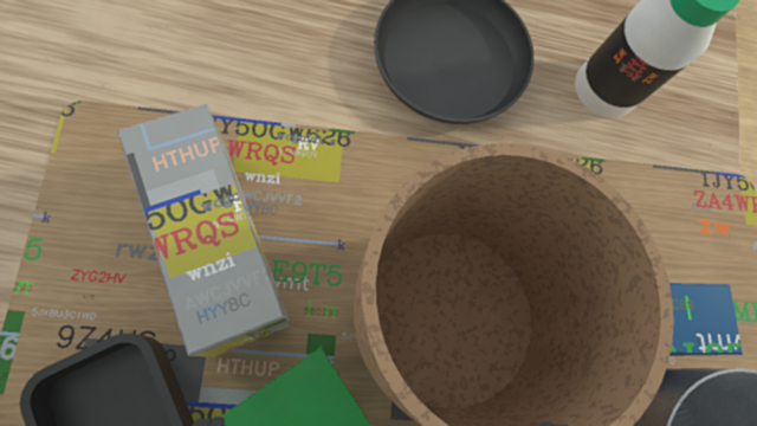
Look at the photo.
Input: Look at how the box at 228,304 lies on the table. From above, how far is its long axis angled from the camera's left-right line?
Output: About 67 degrees
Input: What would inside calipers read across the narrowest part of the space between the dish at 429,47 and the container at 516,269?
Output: About 64mm
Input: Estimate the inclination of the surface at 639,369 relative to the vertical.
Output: About 0 degrees
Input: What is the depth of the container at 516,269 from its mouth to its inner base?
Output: About 110mm
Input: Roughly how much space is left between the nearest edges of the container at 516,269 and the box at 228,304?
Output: About 32mm
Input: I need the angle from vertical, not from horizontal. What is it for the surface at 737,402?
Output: About 1 degree
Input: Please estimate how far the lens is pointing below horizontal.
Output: About 73 degrees
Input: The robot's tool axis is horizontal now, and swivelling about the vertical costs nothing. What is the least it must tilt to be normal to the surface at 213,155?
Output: About 90 degrees
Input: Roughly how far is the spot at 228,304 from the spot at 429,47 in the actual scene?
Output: About 219mm
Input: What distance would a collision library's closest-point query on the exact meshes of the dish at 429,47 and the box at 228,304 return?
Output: About 106mm
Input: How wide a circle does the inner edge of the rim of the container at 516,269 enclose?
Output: About 107mm
